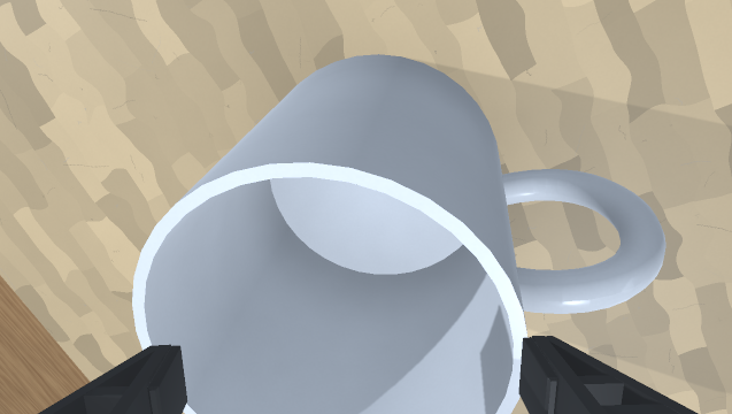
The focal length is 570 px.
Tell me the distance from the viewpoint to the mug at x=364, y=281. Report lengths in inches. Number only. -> 8.9
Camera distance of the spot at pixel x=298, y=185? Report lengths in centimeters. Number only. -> 22.0
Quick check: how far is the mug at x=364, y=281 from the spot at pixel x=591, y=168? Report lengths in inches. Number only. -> 3.7
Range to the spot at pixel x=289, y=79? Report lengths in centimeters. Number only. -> 20.7
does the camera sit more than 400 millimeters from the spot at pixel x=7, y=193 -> No.
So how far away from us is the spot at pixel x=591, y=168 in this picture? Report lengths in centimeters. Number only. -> 20.5
